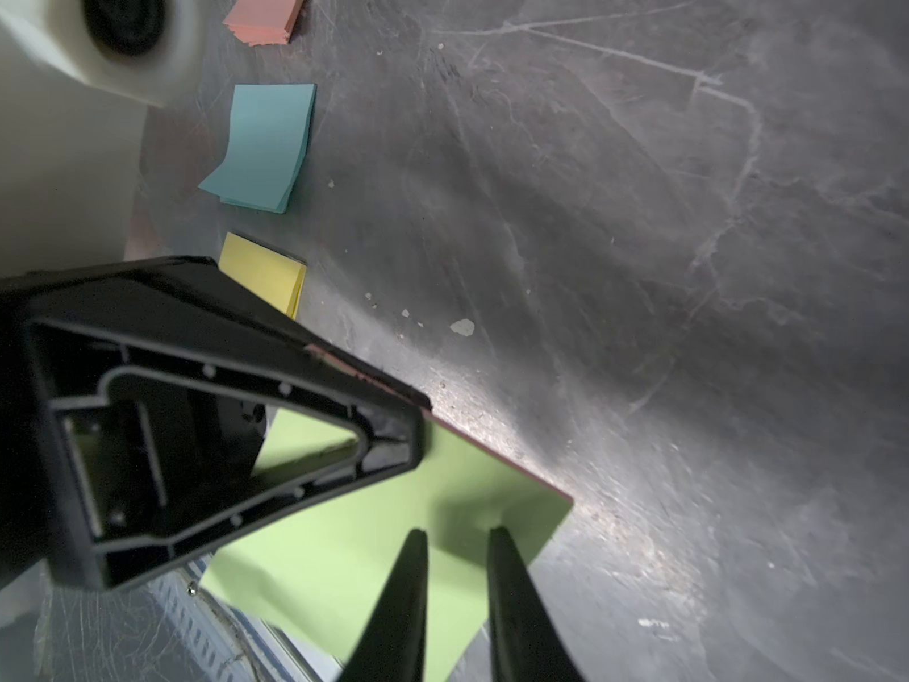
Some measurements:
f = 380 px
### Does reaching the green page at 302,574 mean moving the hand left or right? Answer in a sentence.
To center on the green page at 302,574, the arm must translate left.

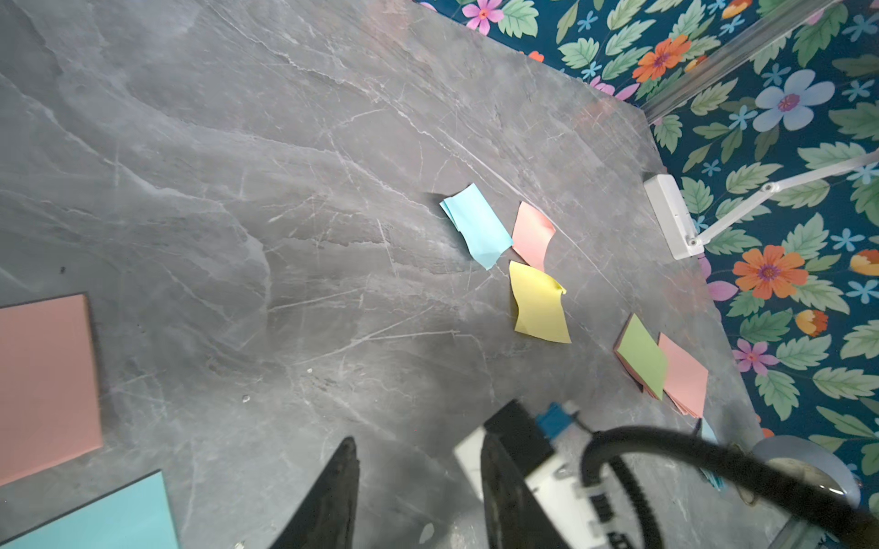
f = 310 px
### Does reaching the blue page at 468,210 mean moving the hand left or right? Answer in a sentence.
To center on the blue page at 468,210, the arm must translate right.

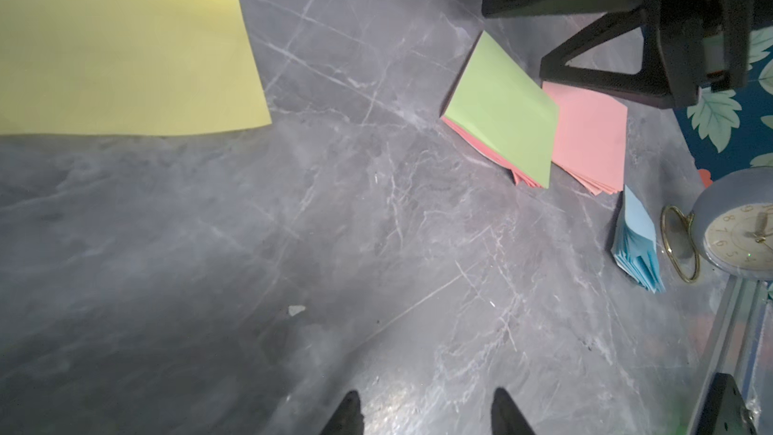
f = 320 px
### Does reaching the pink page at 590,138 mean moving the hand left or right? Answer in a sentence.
To center on the pink page at 590,138, the arm must translate right.

